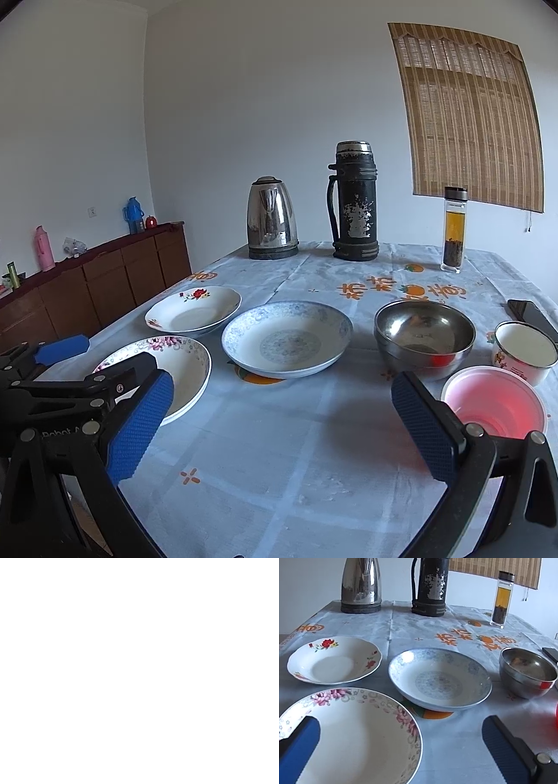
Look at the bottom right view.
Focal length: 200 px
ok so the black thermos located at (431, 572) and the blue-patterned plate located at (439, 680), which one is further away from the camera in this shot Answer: The black thermos.
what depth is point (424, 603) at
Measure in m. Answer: 0.670 m.
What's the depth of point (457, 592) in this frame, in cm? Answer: 189.6 cm.
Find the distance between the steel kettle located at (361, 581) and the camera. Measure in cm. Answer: 60.3 cm.
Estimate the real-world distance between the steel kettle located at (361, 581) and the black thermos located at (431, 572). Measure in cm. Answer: 24.3 cm.
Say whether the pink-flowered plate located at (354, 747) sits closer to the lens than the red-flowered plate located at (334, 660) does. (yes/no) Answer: Yes.
